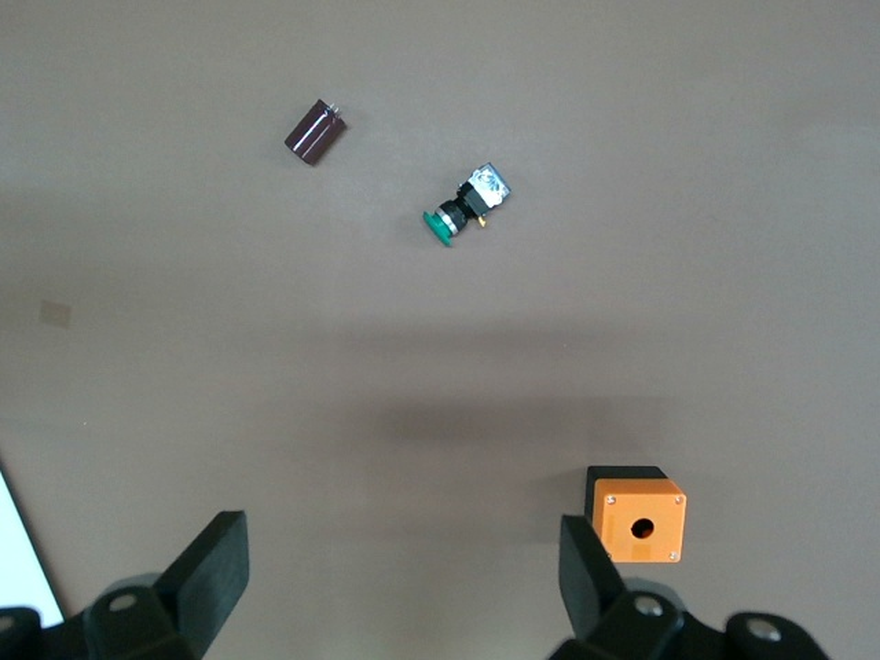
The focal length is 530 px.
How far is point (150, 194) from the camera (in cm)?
50.7
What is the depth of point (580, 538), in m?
0.132
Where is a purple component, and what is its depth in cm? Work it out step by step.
Location: (322, 124)
Edges: (297, 155), (336, 107)
Size in the image = sqrt((336 - 297)^2 + (155 - 107)^2) = 62 px
Real size ≈ 5.5 cm
Distance from the camera = focal length * real size / size in the image = 530 * 5.5 / 62 = 47.0 cm
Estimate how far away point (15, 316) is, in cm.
52.9
